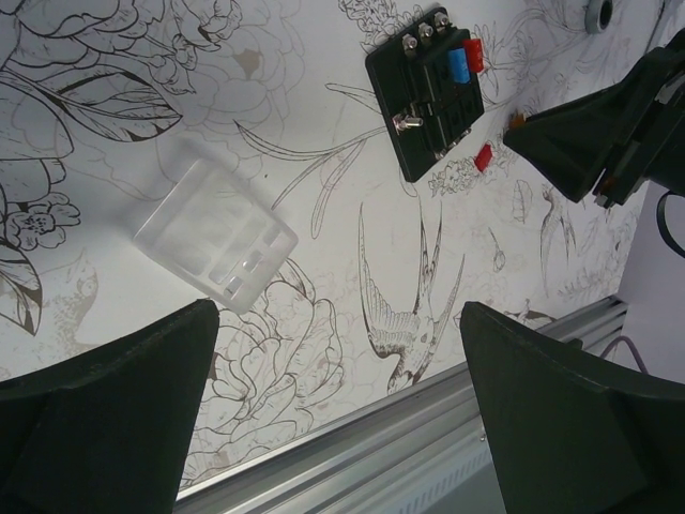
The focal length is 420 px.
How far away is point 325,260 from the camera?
0.254m

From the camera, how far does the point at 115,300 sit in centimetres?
18.2

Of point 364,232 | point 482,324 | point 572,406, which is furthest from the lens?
point 364,232

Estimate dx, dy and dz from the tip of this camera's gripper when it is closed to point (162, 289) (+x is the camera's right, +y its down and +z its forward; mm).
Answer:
(-78, -3, 45)

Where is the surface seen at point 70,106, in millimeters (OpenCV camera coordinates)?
(-101, -56, 153)

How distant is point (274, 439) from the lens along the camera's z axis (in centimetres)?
26.8

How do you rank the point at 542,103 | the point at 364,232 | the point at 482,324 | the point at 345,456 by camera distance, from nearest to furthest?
the point at 482,324 → the point at 364,232 → the point at 345,456 → the point at 542,103

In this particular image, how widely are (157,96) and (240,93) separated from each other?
0.122 ft

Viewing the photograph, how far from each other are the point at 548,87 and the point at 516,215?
0.114m

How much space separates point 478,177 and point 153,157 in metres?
0.245

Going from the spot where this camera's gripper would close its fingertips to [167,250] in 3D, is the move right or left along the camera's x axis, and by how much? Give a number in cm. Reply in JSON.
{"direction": "left", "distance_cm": 7.1}

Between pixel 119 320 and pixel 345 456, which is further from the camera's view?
pixel 345 456

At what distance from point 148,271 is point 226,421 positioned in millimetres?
104

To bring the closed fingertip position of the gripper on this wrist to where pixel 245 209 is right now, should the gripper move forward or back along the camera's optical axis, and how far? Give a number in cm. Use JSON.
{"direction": "forward", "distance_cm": 4.5}

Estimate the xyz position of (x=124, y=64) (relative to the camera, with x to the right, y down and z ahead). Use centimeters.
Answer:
(-8.5, -7.5, 16.0)

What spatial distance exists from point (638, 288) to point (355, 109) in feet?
2.192

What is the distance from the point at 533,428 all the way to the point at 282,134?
172 mm

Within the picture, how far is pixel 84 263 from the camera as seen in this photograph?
170 mm

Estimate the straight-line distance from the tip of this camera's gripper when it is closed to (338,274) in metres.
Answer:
0.114

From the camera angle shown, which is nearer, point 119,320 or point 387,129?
point 119,320

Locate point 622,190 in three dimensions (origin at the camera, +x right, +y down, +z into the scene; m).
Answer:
(0.181, -0.044, 0.268)

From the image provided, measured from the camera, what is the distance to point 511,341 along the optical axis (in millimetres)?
106

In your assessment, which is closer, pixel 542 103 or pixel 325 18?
pixel 325 18

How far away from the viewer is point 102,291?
0.583 feet

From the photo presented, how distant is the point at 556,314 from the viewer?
521 millimetres

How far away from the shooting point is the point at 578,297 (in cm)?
55.5

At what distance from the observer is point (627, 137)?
0.821 ft
